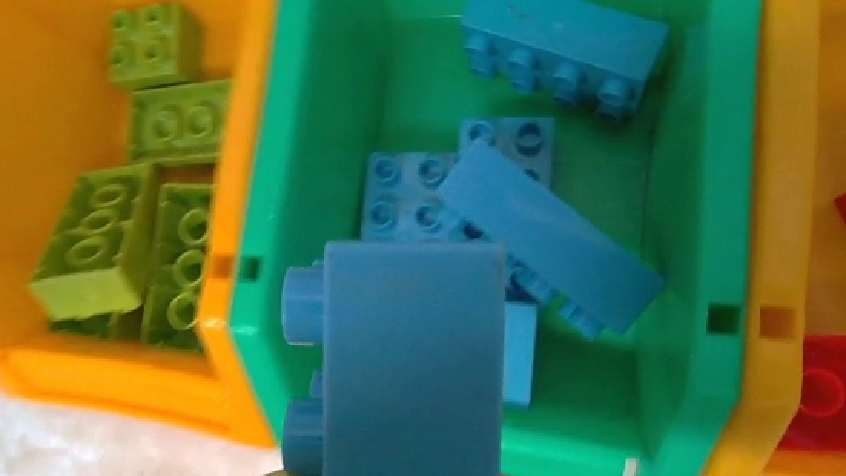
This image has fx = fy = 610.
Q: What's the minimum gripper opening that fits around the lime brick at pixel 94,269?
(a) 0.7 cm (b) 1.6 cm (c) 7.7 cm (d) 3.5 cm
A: (d) 3.5 cm
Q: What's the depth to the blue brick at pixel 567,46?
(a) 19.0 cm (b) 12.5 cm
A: (a) 19.0 cm
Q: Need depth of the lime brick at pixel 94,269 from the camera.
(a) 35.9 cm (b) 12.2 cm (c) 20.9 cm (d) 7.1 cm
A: (c) 20.9 cm
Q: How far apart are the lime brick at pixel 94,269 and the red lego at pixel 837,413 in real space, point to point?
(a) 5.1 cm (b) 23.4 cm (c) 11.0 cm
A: (b) 23.4 cm
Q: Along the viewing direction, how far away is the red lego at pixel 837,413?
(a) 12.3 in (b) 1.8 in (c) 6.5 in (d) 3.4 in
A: (c) 6.5 in
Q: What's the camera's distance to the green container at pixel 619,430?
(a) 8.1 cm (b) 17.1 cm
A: (b) 17.1 cm
